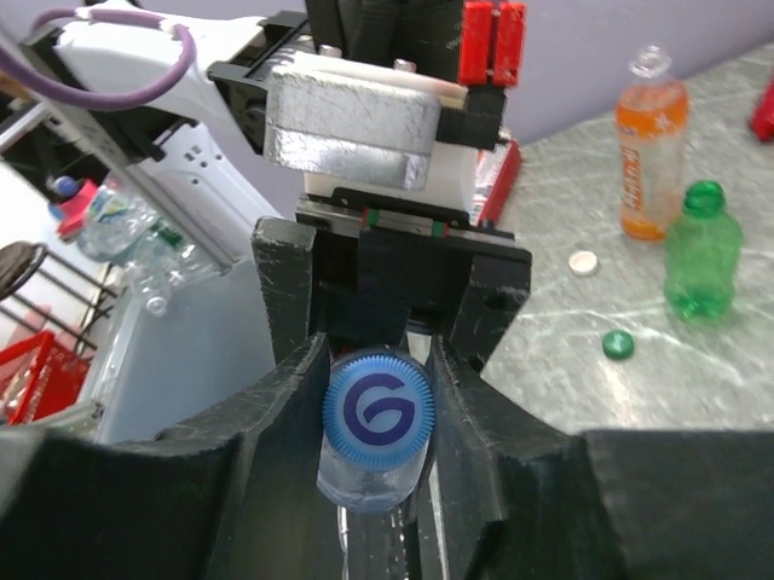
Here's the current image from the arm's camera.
Q1. Could you tell me how far to the left or right the green cap seen at column 617, row 343 is from the fingers?
A1. right: 23.2 cm

Q2. Test item: indicate whether the orange bottle seen at column 651, row 111 is located left or right of the gripper.
A2. right

Q3. What is the Euclidean distance from the gripper fingertips to the green bottle seen at column 705, row 238?
A3. around 36.9 cm

Q4. Is the blue cap seen at column 377, row 405 inside 4.3 cm of the manipulator's finger tips? Return a boolean.
A4. true

